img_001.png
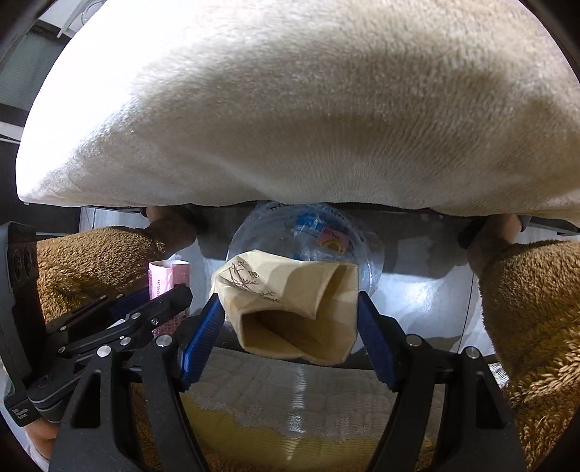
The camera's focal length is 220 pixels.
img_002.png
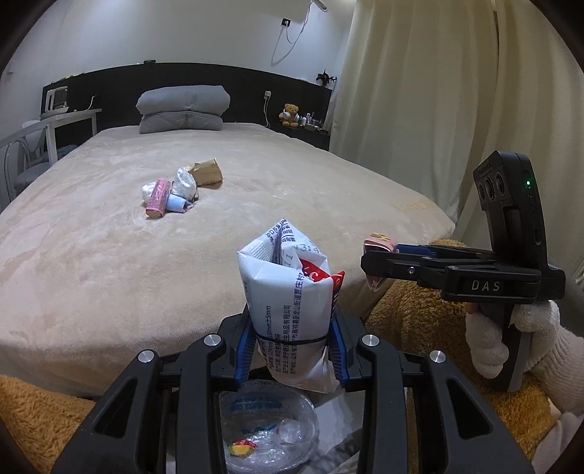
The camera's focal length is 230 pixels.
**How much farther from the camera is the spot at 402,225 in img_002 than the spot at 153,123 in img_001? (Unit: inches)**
17.8

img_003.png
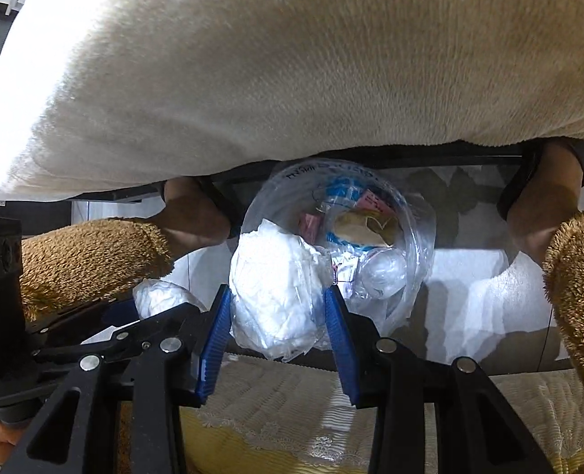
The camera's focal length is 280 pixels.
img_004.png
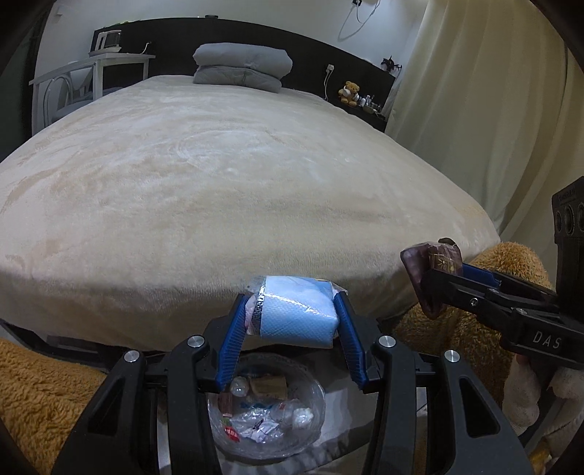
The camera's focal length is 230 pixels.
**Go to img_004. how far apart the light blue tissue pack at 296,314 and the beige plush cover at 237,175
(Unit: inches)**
8.6

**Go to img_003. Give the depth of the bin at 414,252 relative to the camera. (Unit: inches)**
11.3

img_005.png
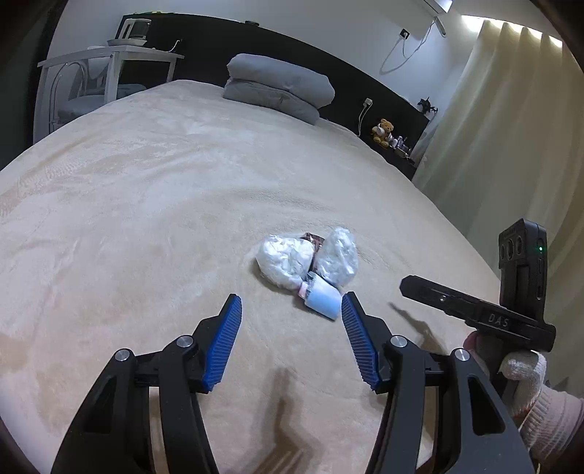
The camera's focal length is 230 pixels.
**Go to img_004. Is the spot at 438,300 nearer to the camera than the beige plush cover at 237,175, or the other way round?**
spot at 438,300

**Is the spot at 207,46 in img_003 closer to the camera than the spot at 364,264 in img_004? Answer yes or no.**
Yes.

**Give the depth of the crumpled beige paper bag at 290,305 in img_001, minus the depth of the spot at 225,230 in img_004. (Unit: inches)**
-4.7

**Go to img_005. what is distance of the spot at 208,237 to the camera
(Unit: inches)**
9.1

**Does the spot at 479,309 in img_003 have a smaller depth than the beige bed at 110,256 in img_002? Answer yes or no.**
No.

